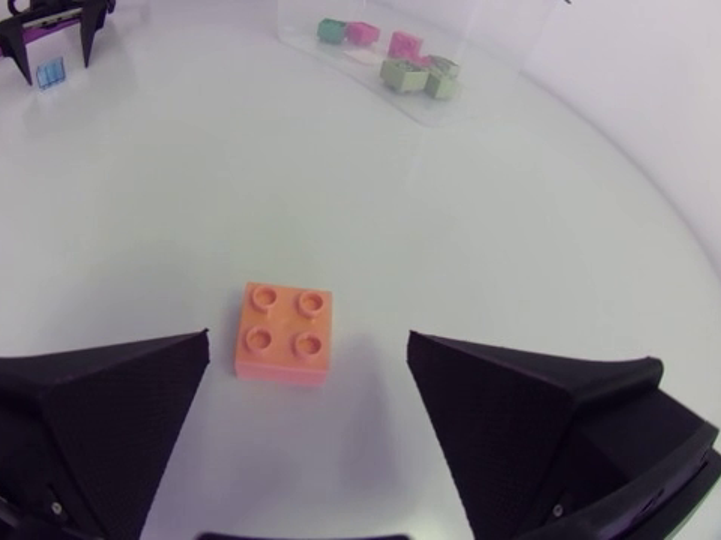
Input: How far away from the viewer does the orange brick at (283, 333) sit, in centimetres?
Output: Estimated at 11.1cm.
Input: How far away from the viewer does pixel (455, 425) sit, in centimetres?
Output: Estimated at 7.9cm.
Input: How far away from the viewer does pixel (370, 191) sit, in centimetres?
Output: Estimated at 19.2cm.
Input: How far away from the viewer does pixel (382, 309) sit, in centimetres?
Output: Estimated at 14.9cm.
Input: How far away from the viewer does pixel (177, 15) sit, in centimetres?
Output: Estimated at 35.8cm.
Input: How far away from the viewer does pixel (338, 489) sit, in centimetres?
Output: Estimated at 10.2cm.
